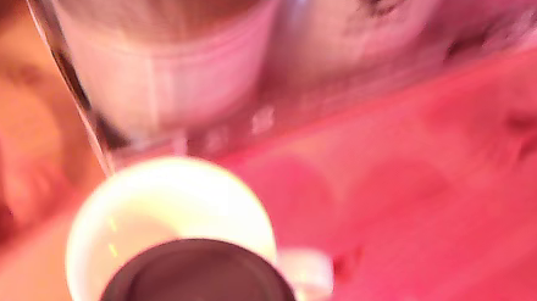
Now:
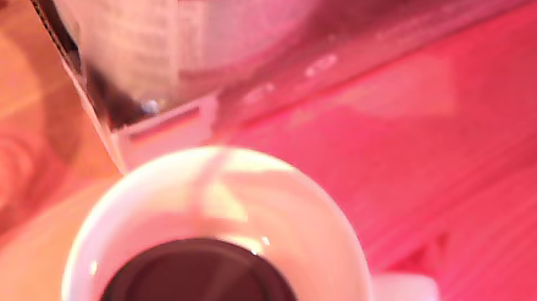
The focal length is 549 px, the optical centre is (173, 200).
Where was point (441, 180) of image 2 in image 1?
[352, 210]
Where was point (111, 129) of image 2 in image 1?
[108, 150]
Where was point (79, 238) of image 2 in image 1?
[83, 215]
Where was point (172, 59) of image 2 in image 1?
[151, 106]
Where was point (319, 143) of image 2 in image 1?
[263, 179]
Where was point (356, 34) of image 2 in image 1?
[283, 99]
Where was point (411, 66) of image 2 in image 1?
[333, 127]
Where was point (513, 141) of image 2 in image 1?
[407, 184]
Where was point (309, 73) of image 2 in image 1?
[252, 125]
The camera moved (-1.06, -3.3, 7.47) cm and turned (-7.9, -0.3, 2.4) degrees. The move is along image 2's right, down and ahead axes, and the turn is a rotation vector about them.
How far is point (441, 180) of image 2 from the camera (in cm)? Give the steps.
Same point in image 1: (352, 210)
Lens distortion: small
Corrected for the turn = (352, 210) rotated by (7.9, 0.3, -2.4) degrees = (355, 126)
Parallax in x = 355 - 441 = -86 px
Pixels from centre = 355 - 173 = 182 px
Depth = (focal length * move right - pixels from centre * move ahead) / parallax = (549 * (-1.06) - 182 * 7.47) / (-86) = (-581.94 - 1359.54) / (-86) = -1941.48 / (-86) = 22.6 cm
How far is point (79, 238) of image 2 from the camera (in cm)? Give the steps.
Same point in image 1: (83, 215)
Lens distortion: small
Corrected for the turn = (83, 215) rotated by (7.9, 0.3, -2.4) degrees = (85, 143)
Parallax in y = 143 - 238 = -95 px
Pixels from centre = 143 - 200 = -57 px
Depth = (focal length * move down - pixels from centre * move ahead) / parallax = (549 * (-3.3) - (-57) * 7.47) / (-95) = (-1811.7 - (-425.79)) / (-95) = -1385.91 / (-95) = 14.6 cm
